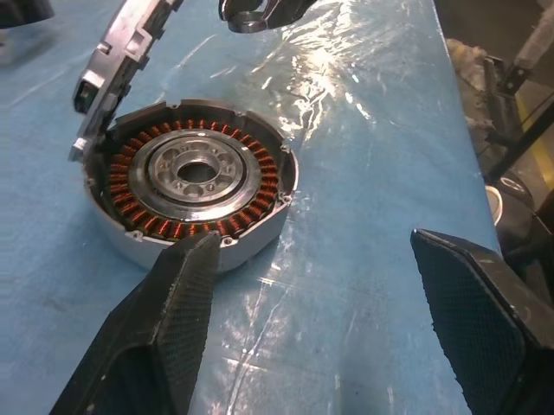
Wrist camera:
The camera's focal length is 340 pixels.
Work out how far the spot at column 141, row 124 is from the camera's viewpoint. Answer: Approx. 6.3 in.
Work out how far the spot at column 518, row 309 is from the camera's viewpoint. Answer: Approx. 2.5 in.
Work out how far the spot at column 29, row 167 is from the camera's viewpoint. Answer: Approx. 6.8 in.
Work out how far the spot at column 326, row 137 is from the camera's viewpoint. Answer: Approx. 8.9 in.
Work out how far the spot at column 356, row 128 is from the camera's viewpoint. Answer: Approx. 9.4 in.
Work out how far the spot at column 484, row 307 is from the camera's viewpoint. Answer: Approx. 2.7 in.
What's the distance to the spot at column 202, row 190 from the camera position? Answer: Approx. 5.8 in.
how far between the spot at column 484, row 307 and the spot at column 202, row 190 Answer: Approx. 4.4 in.
